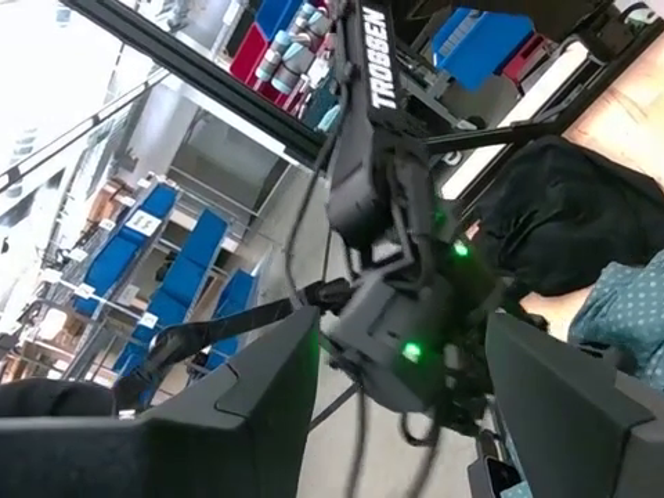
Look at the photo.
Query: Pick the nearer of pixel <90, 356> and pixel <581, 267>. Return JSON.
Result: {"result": "pixel <581, 267>"}
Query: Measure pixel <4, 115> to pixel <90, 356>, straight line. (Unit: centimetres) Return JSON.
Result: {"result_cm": 210.1}
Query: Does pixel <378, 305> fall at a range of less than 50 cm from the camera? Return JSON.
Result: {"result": true}
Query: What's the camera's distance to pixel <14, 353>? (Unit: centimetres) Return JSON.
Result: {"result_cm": 319.6}
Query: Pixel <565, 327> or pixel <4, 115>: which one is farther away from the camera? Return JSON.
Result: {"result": "pixel <4, 115>"}
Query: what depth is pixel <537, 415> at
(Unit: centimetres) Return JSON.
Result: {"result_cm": 7.9}
